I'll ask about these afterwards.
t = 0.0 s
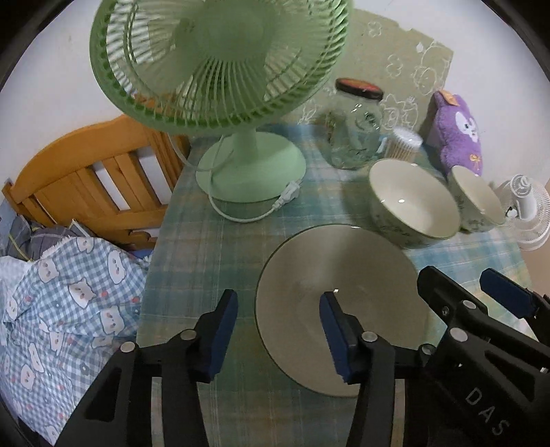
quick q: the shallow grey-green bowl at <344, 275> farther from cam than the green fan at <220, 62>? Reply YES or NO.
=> YES
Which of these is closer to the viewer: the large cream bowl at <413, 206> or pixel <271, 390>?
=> pixel <271, 390>
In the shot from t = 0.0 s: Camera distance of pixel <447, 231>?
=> 6.9 in
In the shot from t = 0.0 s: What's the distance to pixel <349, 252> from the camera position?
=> 6.4 in
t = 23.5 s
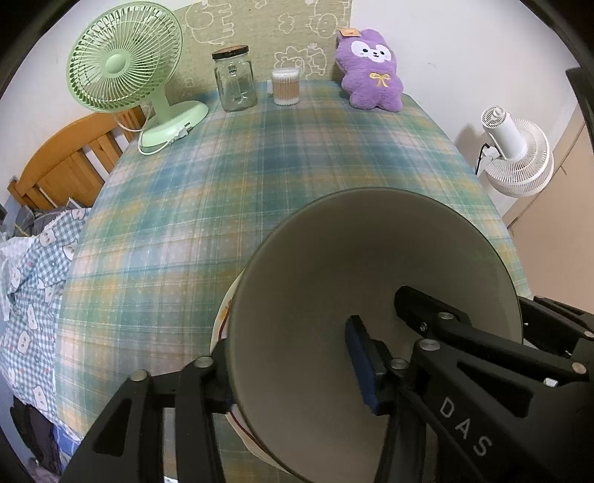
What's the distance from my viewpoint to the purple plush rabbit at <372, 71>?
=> 12.5 in
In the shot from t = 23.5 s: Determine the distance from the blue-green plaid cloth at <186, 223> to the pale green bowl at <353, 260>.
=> 8.7 in
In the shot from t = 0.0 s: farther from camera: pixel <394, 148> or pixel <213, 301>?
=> pixel <394, 148>
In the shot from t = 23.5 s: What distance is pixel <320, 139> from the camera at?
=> 12.6 in
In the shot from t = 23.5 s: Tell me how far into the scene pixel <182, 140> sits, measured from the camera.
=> 13.6 in
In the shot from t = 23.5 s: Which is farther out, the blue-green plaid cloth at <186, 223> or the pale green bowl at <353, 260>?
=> the blue-green plaid cloth
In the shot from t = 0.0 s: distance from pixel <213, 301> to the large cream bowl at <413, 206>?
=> 10.5 in
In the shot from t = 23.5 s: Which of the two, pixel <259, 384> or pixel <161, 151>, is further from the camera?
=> pixel <161, 151>
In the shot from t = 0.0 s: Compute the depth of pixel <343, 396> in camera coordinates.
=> 3.7 in
